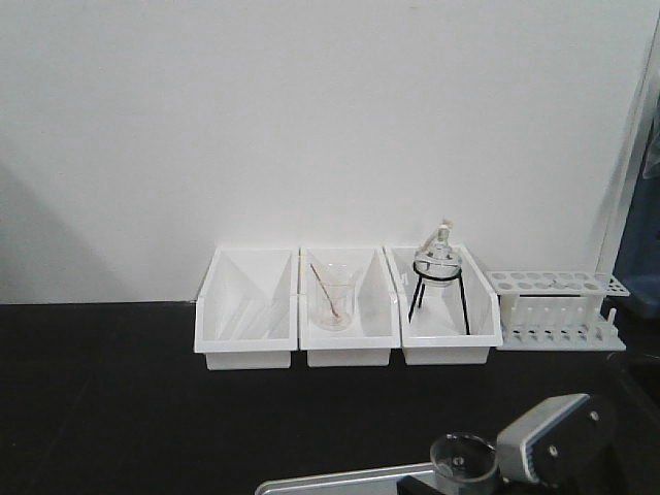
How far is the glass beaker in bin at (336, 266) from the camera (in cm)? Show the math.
Physical span ≈ 9.1 cm
Edges: (312, 264), (360, 267)
Span in the image = √((360 - 312)² + (267 - 264)²) = 48 px
Focal length ≈ 510 px
Distance from the camera = focal length · physical span / span in the image = 510 · 9.1 / 48 = 96.7 cm
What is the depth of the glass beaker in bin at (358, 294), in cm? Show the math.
Physical span ≈ 10.5 cm
Edges: (356, 322), (360, 267)
Span in the image = √((360 - 356)² + (322 - 267)²) = 55 px
Distance from the camera = focal length · physical span / span in the image = 510 · 10.5 / 55 = 97.4 cm
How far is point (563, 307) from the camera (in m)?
0.893
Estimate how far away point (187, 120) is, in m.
0.853
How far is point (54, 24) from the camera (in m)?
0.786
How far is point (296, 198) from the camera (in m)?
0.919
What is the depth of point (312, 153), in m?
0.884
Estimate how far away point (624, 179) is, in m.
0.910
